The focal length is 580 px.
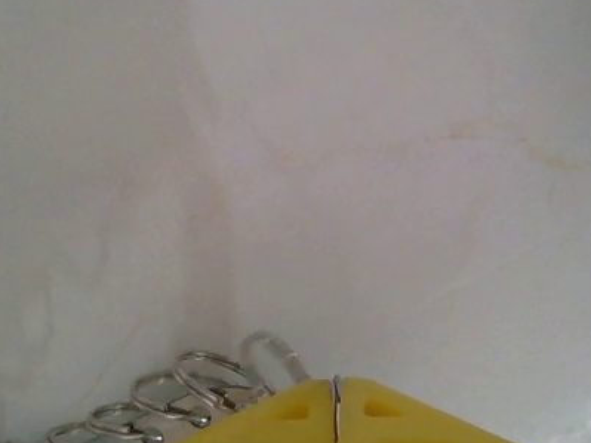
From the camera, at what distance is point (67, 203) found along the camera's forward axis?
0.475ft

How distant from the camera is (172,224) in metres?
0.14

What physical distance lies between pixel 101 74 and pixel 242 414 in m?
0.10

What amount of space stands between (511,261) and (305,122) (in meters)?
0.06

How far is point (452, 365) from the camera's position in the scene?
0.470ft

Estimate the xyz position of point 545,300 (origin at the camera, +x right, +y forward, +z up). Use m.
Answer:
(0.063, 0.144, -0.020)

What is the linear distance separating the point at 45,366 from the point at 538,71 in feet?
0.47

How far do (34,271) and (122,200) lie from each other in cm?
2.7

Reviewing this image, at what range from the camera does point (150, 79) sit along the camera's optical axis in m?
0.15

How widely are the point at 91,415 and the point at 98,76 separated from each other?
8.2cm

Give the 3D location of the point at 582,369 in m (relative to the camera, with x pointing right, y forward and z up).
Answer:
(0.072, 0.143, -0.037)

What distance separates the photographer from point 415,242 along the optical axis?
0.474ft

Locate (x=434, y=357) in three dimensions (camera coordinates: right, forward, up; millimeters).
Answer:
(34, 143, -33)

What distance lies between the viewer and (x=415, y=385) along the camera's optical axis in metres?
0.14

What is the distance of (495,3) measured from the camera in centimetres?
14.8

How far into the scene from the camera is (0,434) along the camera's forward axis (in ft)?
0.46

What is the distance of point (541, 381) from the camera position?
14.3cm

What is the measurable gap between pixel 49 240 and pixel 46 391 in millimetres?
36
